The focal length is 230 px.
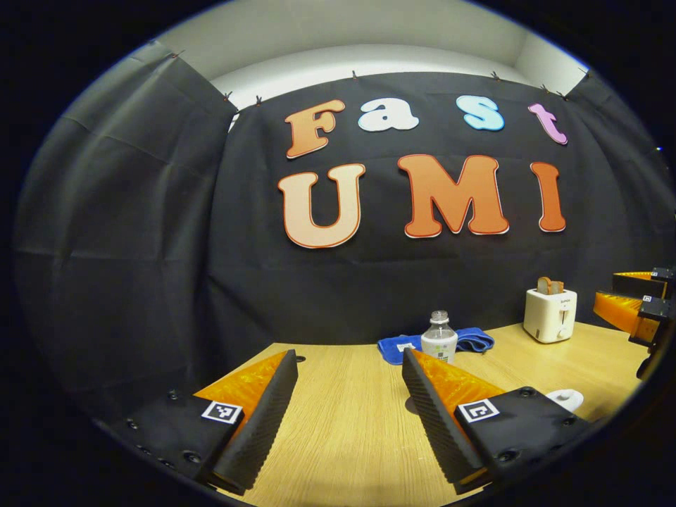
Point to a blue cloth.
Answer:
(474, 339)

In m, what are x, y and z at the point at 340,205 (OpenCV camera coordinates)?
(0.007, -0.175, 0.703)

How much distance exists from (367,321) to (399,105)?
949 mm

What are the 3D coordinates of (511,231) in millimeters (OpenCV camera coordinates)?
(567, -86, 575)

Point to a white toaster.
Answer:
[550,315]

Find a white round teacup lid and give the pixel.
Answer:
[565,400]

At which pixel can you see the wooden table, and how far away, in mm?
(347, 422), 275 mm

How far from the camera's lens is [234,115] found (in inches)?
37.92

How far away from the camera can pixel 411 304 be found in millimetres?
654

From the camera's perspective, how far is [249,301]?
74.6 cm

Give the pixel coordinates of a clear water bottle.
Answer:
(439, 336)

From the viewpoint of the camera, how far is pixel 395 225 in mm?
655

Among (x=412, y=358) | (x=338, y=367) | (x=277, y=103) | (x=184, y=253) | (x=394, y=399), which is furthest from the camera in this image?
(x=277, y=103)

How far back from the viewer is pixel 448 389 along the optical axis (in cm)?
8.3

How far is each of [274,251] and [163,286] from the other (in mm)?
414

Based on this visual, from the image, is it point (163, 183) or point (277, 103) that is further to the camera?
point (277, 103)

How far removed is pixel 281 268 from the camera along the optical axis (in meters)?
0.724

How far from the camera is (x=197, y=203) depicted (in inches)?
29.57

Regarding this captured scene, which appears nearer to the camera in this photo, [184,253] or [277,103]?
[184,253]

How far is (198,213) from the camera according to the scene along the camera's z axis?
0.751 m

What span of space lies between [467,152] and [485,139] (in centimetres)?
12.6

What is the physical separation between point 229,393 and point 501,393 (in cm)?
13.1
